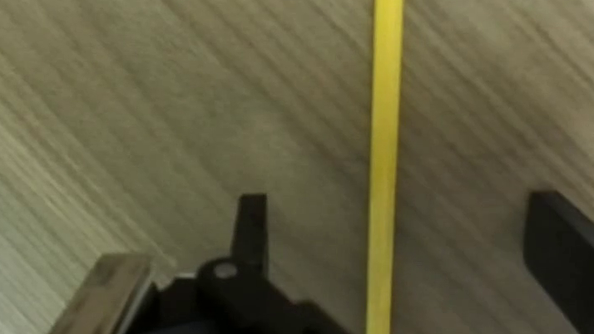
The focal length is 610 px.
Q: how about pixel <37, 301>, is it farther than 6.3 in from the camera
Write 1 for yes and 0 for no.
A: 1
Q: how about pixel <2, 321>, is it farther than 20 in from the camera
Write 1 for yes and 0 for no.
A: 0
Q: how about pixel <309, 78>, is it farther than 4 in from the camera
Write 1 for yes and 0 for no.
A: 1
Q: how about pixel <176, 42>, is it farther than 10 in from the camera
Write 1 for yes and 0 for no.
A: 0
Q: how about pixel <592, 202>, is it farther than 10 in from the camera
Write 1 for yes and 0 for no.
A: 0
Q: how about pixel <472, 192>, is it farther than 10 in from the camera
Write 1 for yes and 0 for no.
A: 0
